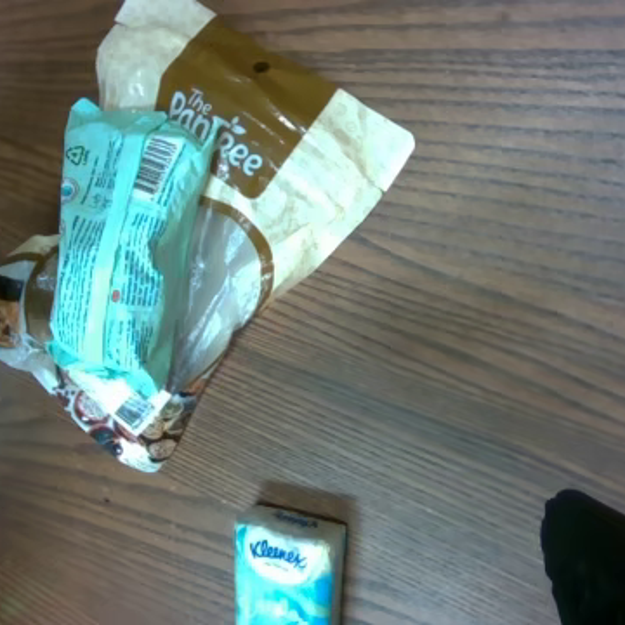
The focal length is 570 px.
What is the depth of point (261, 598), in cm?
27.5
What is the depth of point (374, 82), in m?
0.254
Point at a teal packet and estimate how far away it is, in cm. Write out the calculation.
Position in the image: (134, 157)
Opposite edges: (59, 256), (187, 279)
Size in the image = √((187 - 59)² + (279 - 256)²) = 130 px
Actual size ≈ 5.8 cm
Distance = focal length · actual size / size in the image = 570 · 5.8 / 130 = 25.4 cm
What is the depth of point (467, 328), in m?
0.250
